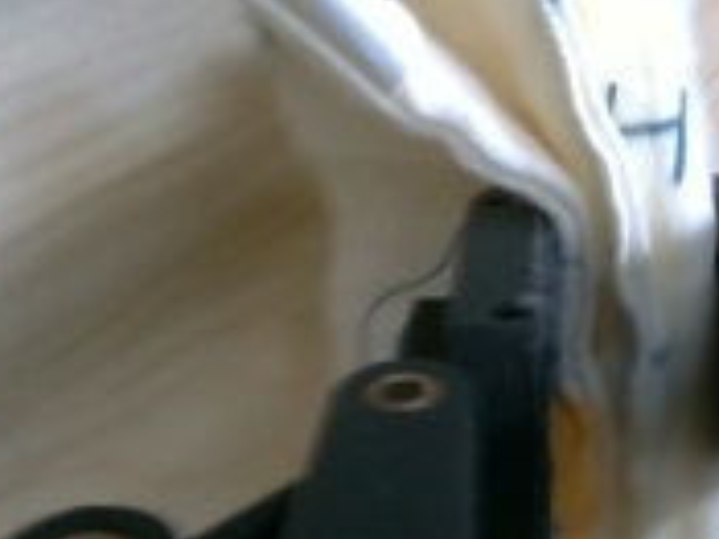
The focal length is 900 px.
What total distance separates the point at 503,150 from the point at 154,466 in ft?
0.307

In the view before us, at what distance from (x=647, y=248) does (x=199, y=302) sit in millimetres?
100

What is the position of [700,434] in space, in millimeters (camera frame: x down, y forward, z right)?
(18, 91, 36)

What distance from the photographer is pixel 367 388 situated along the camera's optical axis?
74 mm

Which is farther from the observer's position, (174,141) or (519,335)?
(174,141)

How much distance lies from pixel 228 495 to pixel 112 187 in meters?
0.058

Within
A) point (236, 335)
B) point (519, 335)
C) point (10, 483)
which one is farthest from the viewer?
point (236, 335)

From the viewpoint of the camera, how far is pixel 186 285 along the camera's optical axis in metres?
0.172

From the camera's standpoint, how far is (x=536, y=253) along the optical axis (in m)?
0.089

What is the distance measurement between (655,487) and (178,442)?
9.4cm

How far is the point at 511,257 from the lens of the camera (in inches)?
3.46

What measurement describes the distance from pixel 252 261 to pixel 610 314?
0.098 metres

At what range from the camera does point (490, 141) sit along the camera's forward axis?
93 mm

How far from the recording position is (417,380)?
0.074m

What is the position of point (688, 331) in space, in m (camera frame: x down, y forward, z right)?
(0.007, 0.091, 0.035)

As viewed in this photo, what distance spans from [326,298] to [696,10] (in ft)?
0.562

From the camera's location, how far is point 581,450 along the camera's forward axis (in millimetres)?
93

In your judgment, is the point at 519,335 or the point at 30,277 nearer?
the point at 519,335

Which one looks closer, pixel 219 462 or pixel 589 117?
pixel 589 117

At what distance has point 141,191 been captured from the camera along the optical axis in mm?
174

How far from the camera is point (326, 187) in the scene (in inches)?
7.33

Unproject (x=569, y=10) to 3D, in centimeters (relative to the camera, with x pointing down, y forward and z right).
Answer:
(-2.7, 9.1, 2.2)

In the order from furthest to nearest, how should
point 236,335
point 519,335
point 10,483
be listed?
point 236,335 → point 10,483 → point 519,335
